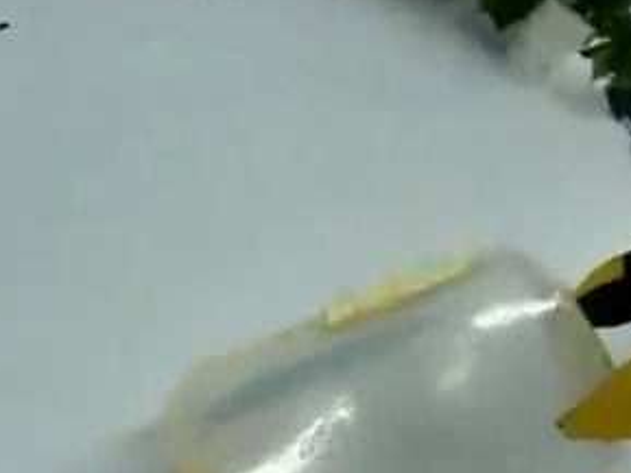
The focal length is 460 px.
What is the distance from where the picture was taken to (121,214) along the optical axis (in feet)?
0.717

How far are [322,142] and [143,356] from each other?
178 mm

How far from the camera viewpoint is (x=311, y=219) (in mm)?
257

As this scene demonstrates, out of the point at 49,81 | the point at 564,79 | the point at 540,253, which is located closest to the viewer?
the point at 49,81

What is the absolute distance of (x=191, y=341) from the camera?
194 millimetres

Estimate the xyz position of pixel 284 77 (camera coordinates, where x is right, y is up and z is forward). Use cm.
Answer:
(-2.3, 11.9, 33.1)

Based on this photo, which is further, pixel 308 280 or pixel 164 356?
pixel 308 280

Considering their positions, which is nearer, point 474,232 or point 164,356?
point 164,356

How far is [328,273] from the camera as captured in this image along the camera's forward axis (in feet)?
0.787

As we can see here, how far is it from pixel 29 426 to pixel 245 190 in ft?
0.531

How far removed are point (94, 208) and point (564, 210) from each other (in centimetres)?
36.8

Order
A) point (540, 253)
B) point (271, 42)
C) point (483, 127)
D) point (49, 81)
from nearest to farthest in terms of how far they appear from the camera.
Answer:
point (49, 81) → point (540, 253) → point (271, 42) → point (483, 127)

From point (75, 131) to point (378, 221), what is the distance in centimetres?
18.7

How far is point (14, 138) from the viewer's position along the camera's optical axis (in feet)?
0.731

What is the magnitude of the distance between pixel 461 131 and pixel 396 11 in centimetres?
21.4

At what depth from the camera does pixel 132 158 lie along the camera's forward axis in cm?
24.1

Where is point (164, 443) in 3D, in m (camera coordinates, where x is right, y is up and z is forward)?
(-0.061, -0.080, 0.164)

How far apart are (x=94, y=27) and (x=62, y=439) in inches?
11.58

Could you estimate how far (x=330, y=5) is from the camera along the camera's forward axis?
440 mm

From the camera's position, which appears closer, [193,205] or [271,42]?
[193,205]

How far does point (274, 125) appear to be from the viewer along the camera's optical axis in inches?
11.58

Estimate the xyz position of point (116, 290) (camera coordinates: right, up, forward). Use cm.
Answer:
(-9.0, -2.2, 19.5)

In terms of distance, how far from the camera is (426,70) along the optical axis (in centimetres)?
42.1
